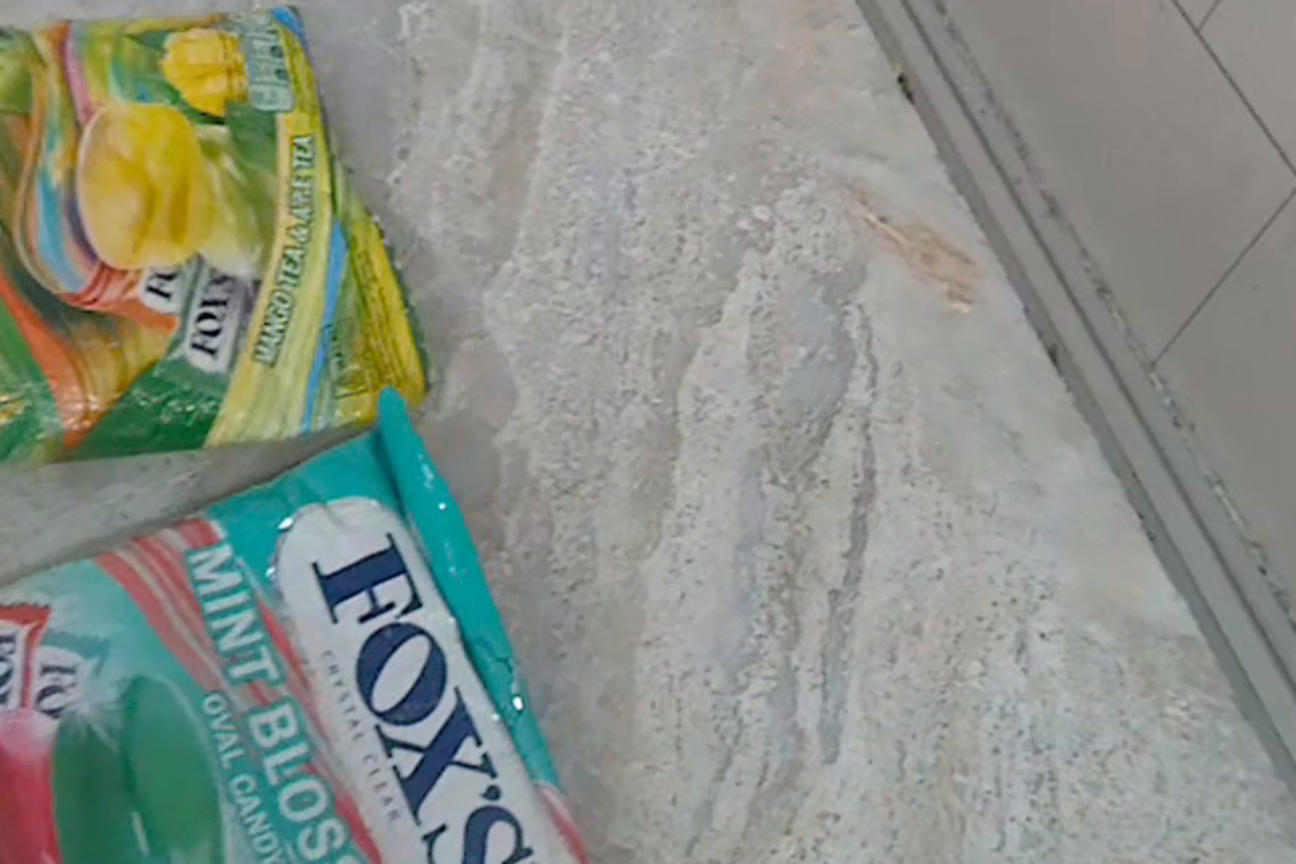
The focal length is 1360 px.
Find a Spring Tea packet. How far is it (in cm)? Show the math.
Position in the image: (61, 249)
Edge pixels: (17, 28), (79, 454)
Size in the image = sqrt((79 - 17)^2 + (454 - 28)^2) = 430 px
Real size ≈ 11.2 cm
Depth = focal length * real size / size in the image = 1360 * 11.2 / 430 = 35.4 cm
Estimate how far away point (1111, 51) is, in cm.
45.4
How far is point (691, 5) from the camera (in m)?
0.461
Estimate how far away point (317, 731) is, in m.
0.294
